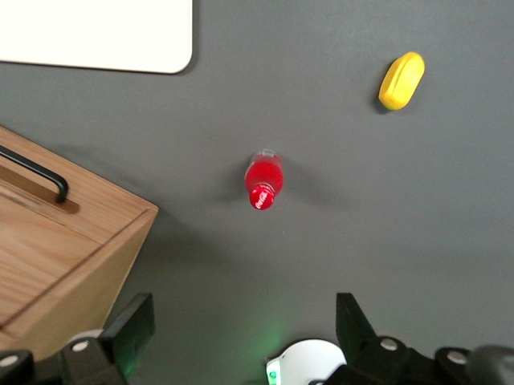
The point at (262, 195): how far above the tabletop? Approx. 0.181 meters
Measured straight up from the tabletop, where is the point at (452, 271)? Approx. 0.000 meters
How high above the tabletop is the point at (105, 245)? Approx. 0.164 meters
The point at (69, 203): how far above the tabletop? Approx. 0.118 meters
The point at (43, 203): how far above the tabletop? Approx. 0.145 meters
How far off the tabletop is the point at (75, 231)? Approx. 0.165 meters
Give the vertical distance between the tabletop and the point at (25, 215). Approx. 0.180 meters
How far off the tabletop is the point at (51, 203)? Approx. 0.137 meters
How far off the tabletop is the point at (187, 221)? Approx. 0.000 meters
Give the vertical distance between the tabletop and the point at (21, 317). Approx. 0.299 meters
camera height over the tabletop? Approx. 0.505 meters
